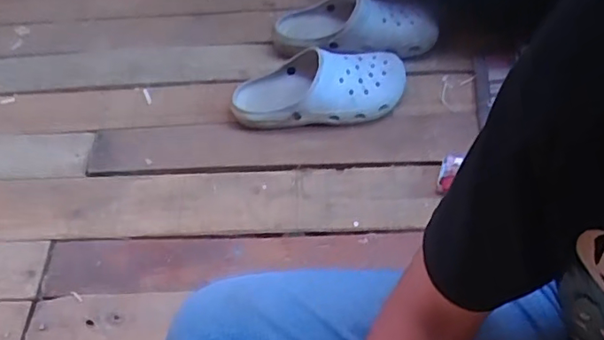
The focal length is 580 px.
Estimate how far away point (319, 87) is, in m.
0.868
